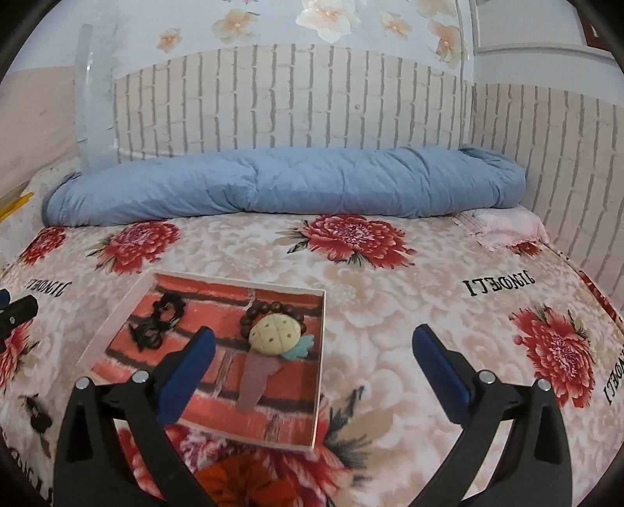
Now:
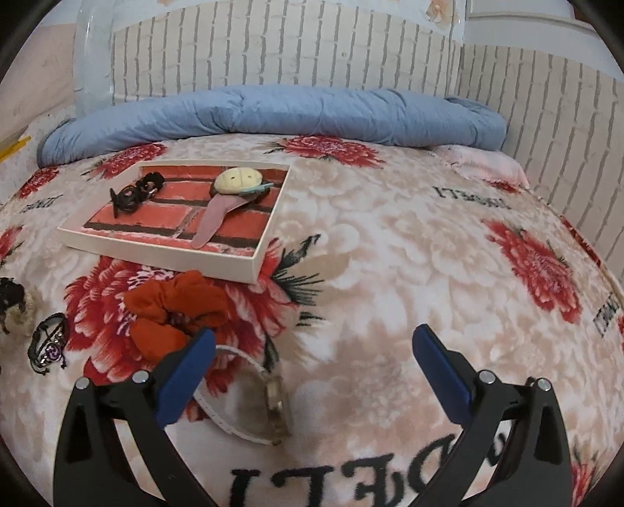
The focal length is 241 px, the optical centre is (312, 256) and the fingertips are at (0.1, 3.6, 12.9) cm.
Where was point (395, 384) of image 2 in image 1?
out of view
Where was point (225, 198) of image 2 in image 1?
[265, 359]
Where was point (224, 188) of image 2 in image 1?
[263, 350]
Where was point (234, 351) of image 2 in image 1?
out of view
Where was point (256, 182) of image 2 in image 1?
[296, 339]
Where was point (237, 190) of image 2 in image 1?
[277, 353]
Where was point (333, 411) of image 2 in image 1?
out of view
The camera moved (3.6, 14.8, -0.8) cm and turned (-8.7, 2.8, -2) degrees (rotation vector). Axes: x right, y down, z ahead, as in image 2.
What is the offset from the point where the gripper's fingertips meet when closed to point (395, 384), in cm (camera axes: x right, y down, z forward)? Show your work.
Same point in image 1: out of view, so can't triangulate
Depth by eye ≈ 15.7 cm
Right of the camera ≈ 6.3 cm
Down from the camera ≈ 9.8 cm
From the fingertips = (right, down, depth) - fingertips = (6.3, 9.8, 15.7) - (0.1, 3.6, 12.9) = (6.2, 6.2, 2.8) cm
Would closing now pinch that exact spot? no
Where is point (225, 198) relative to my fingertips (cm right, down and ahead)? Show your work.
Same point in image 1: (265, 359)
Lens distortion: too large to triangulate
Depth by eye ≈ 27.7 cm
Right of the camera ≈ -10.8 cm
Down from the camera ≈ -7.1 cm
From the fingertips = (right, down, depth) - fingertips = (-10.8, -7.1, 27.7) - (0.1, 3.6, 12.9) = (-10.9, -10.7, 14.8) cm
Would closing now pinch that exact spot? no
